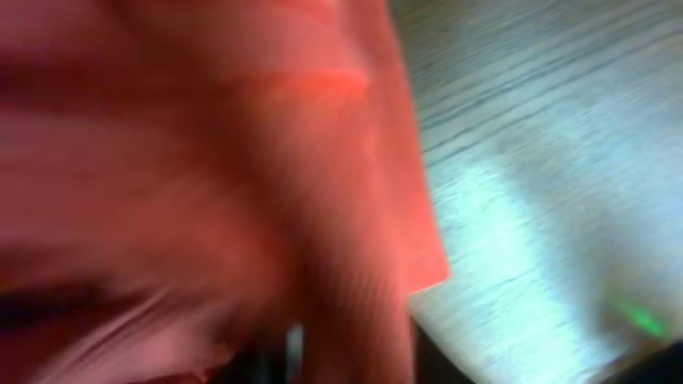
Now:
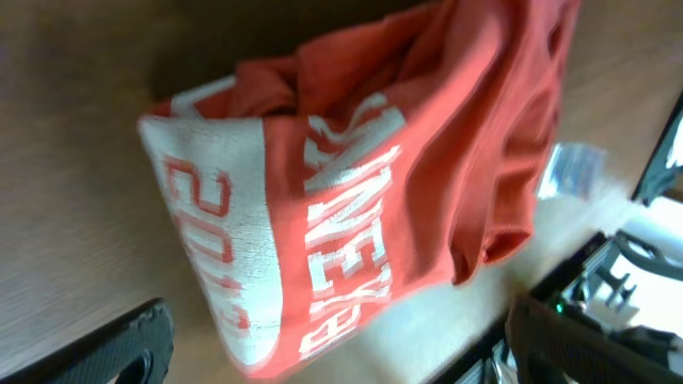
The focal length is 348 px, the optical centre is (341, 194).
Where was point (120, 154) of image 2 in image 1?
out of view
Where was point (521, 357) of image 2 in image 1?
on the gripper
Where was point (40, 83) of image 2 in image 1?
out of view
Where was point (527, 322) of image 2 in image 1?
on the gripper
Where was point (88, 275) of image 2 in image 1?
out of view
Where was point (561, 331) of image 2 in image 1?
on the gripper
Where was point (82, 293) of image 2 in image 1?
out of view
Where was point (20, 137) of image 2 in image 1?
out of view
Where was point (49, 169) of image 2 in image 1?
out of view
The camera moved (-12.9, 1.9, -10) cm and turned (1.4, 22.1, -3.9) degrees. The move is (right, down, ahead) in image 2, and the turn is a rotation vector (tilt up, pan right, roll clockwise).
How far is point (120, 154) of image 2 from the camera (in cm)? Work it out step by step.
In image 1: out of view, so can't triangulate
Depth ≈ 15.0 cm
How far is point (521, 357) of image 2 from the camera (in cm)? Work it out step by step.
In image 1: it moves with the camera, so can't triangulate
Depth ≈ 8.9 cm
